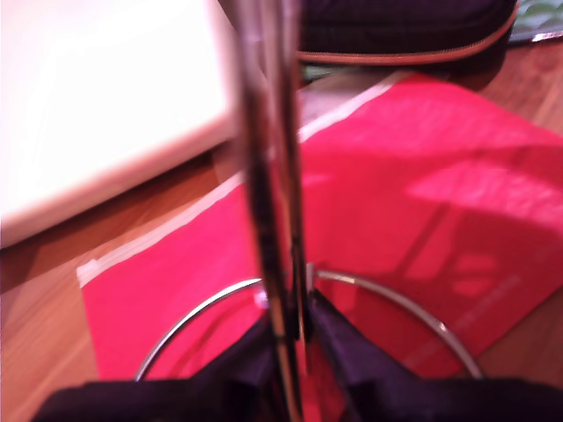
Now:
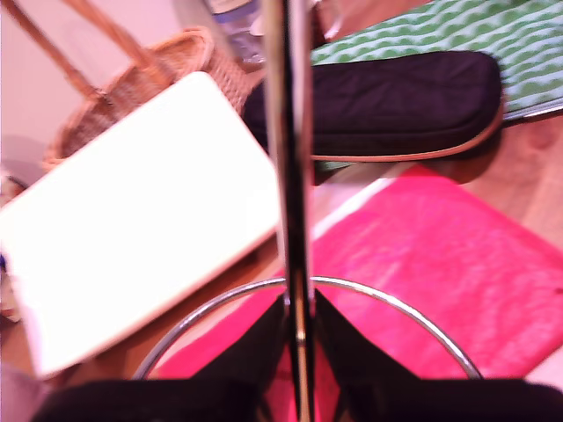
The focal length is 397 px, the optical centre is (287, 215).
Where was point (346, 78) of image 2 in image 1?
out of view
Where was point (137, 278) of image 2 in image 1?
[57, 148]
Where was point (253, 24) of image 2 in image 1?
out of view
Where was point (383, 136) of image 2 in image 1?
[378, 31]
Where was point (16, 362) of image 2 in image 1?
out of view
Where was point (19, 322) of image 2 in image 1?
out of view
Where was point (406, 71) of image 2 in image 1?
out of view
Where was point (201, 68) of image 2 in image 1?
out of view
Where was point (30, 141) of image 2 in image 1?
out of view
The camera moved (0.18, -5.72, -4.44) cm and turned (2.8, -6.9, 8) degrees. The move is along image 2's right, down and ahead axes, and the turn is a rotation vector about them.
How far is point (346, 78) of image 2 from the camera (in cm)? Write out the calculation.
In image 1: out of view, so can't triangulate
Depth by eye ≈ 34.7 cm
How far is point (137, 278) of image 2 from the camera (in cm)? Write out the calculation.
In image 1: (57, 148)
Lens distortion: small
Corrected for the turn = (57, 148) rotated by (-2.8, 6.9, -8) degrees = (113, 198)
Disparity in y = 198 - 278 = -80 px
Pixels from centre = 198 - 215 = -17 px
Depth = (focal length × move down - pixels from centre × move ahead) / disparity = (397 × (-5.72) - (-17) × (-4.44)) / (-80) = (-2270.84 - 75.48) / (-80) = -2346.32 / (-80) = 29.3 cm
